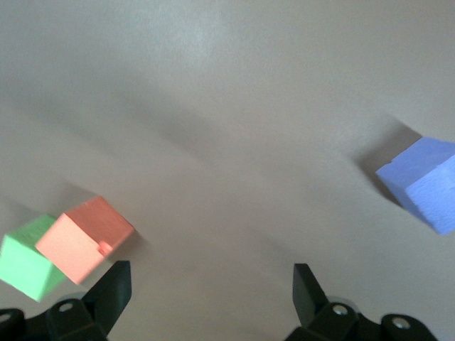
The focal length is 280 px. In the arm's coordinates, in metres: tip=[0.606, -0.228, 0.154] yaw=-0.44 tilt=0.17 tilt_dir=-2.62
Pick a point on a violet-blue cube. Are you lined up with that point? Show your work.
Violet-blue cube: at (419, 177)
Where the gripper would land: (234, 196)
Gap right in the picture ≈ 0.166 m
Gap up in the picture ≈ 0.038 m
Picture right, in the arm's axes = (cos(yaw), sin(yaw)) = (cos(-0.44), sin(-0.44)) = (0.905, -0.426)
Picture up, in the arm's axes = (-sin(yaw), cos(yaw)) = (0.426, 0.905)
Move = gap right × picture right + gap up × picture up = 0.166 × (0.905, -0.426) + 0.038 × (0.426, 0.905) = (0.166, -0.036) m
New position = tip + move = (0.606, -0.228) + (0.166, -0.036) = (0.772, -0.264) m
Distance to move = √(0.166² + (-0.036)²) = 0.170 m
Lined up (within 0.02 m)? 0.170 ≥ 0.02, so no
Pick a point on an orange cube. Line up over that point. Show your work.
Orange cube: at (90, 230)
Where the gripper would land: (234, 196)
Gap right in the picture ≈ -0.149 m
Gap up in the picture ≈ -0.024 m
Picture right, in the arm's axes = (cos(yaw), sin(yaw)) = (cos(-0.44), sin(-0.44)) = (0.905, -0.426)
Picture up, in the arm's axes = (-sin(yaw), cos(yaw)) = (0.426, 0.905)
Move = gap right × picture right + gap up × picture up = -0.149 × (0.905, -0.426) + (-0.024) × (0.426, 0.905) = (-0.145, 0.042) m
New position = tip + move = (0.606, -0.228) + (-0.145, 0.042) = (0.461, -0.186) m
Distance to move = √((-0.145)² + 0.042²) = 0.151 m
Lined up before moving (within 0.02 m)? 0.151 ≥ 0.02, so no
